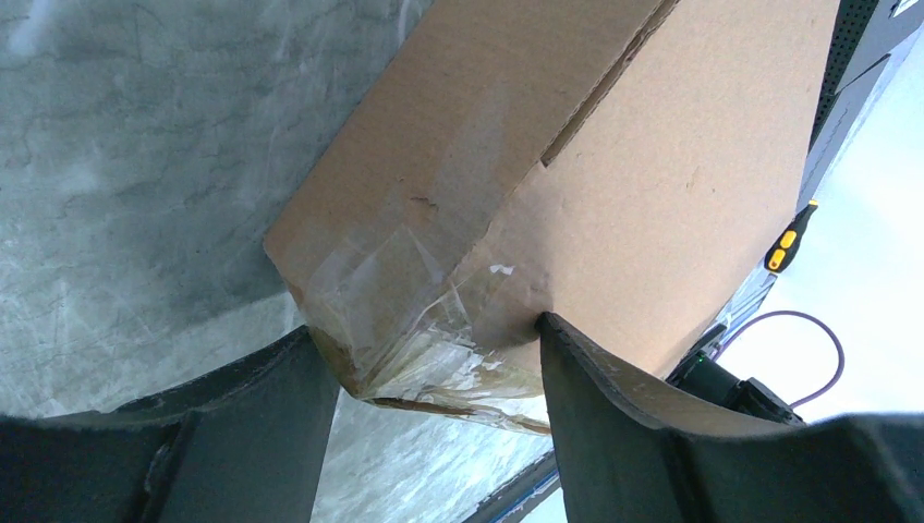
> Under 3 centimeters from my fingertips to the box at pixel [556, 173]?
no
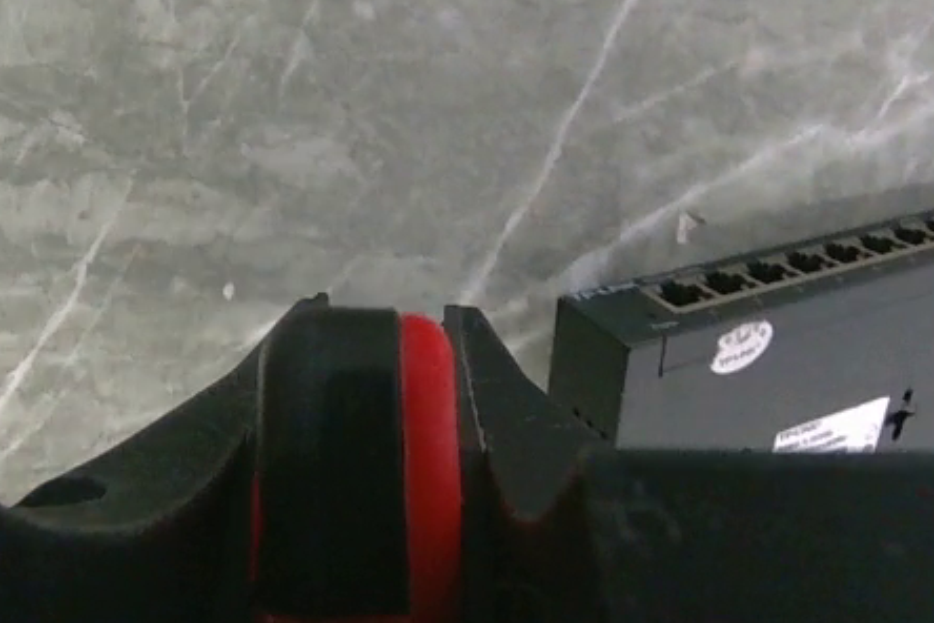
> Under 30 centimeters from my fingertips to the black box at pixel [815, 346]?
yes
